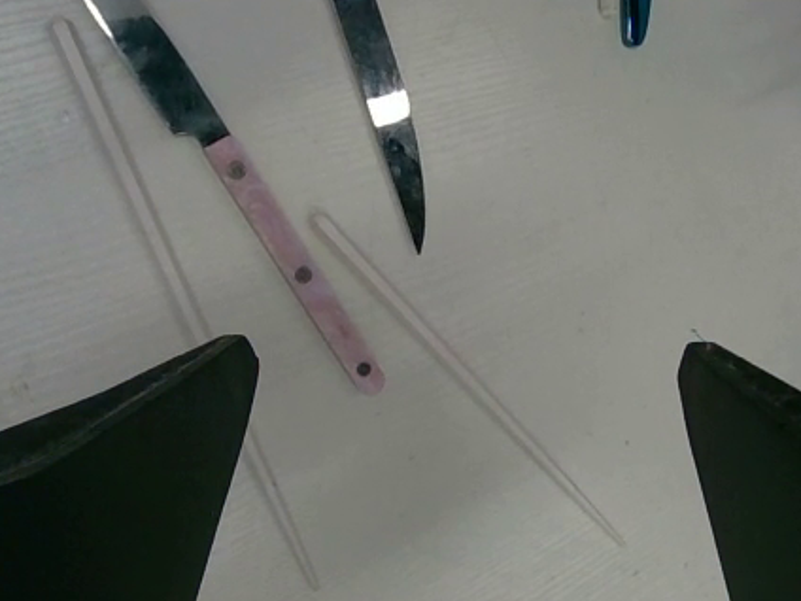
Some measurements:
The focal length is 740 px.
<question>When the pink-handled knife at (x=210, y=146) is moved to the teal-handled knife at (x=354, y=4), does it go right or left in the photo?</question>
<answer>right</answer>
<question>Would the fingertips overshoot the pink-handled knife at (x=210, y=146) if the gripper advanced 5.5 cm?</question>
<answer>no</answer>
<question>To reach the teal-handled knife at (x=354, y=4), which vertical direction in the picture must the pink-handled knife at (x=210, y=146) travel?</question>
<answer>up</answer>
<question>Picture the gripper moving 10 cm forward the way it points: would its fingertips end up past the teal-handled knife at (x=354, y=4)?</question>
<answer>no</answer>
